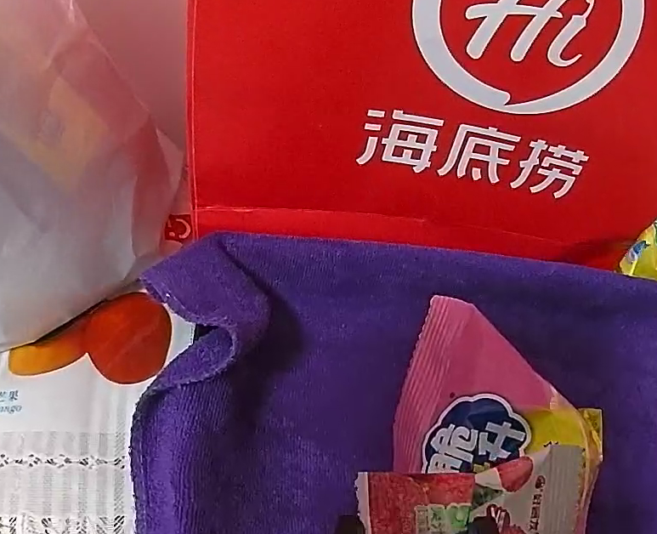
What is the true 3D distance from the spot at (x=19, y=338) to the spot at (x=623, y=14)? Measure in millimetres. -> 274
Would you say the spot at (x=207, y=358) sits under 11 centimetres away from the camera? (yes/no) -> No
